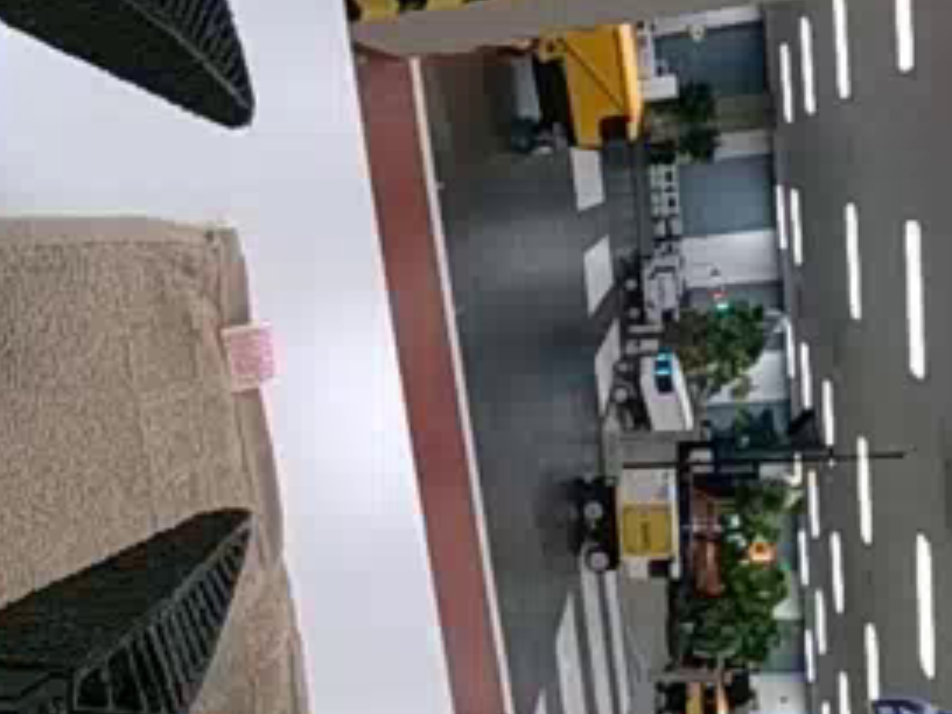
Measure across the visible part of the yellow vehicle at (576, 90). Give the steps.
Actual size ≈ 59.2 cm
Edge pixels: (540, 95), (637, 82)
Size in the image = √((637 - 540)² + (95 - 82)²) = 98 px
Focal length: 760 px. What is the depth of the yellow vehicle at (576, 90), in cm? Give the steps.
Distance = focal length × actual size / size in the image = 760 × 59.2 / 98 = 459.1 cm
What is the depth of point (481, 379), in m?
3.577
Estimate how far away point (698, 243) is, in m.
10.464
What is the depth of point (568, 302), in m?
5.834
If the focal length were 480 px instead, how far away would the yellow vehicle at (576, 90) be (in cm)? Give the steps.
Distance = focal length × actual size / size in the image = 480 × 59.2 / 98 = 290.0 cm
